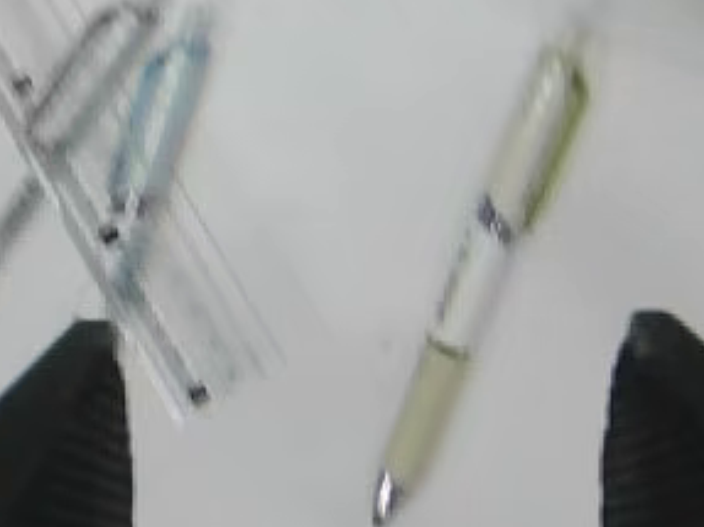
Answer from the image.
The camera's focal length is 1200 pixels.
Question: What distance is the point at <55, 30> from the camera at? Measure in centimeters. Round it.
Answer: The point at <55, 30> has a depth from the camera of 33 cm.

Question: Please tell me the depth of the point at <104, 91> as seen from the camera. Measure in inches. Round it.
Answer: Measured from the camera, the point at <104, 91> is 13 in away.

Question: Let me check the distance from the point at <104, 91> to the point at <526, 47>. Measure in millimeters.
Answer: Between the point at <104, 91> and the point at <526, 47>, the distance is 115 mm.

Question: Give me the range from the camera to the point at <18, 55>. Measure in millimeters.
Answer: From the lens, the point at <18, 55> is about 332 mm away.

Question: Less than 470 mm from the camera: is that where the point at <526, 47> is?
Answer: yes

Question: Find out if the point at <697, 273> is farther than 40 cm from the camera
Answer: no

